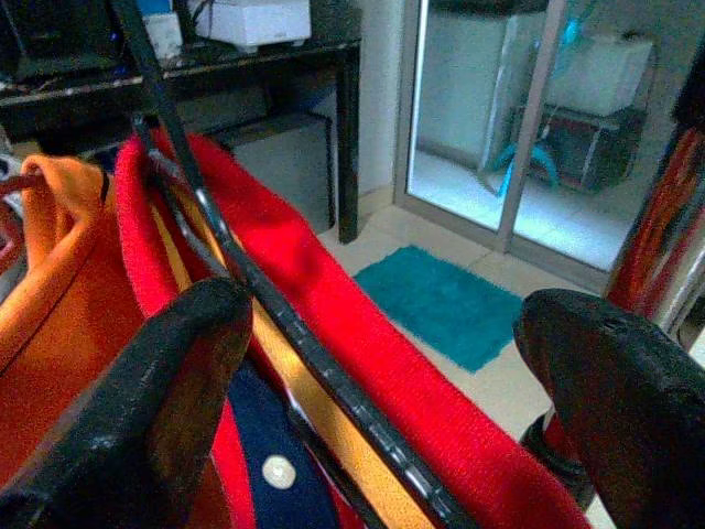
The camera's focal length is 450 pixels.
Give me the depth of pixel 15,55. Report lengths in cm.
80.8 centimetres.
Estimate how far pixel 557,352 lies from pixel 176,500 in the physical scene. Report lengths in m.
About 0.074 metres.
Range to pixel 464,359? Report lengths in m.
I'd estimate 1.041 metres.
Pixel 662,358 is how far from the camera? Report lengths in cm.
I'd say 6.7 centimetres.
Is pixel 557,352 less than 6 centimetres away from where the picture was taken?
no
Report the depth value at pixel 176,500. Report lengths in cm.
Its depth is about 6.7 centimetres.
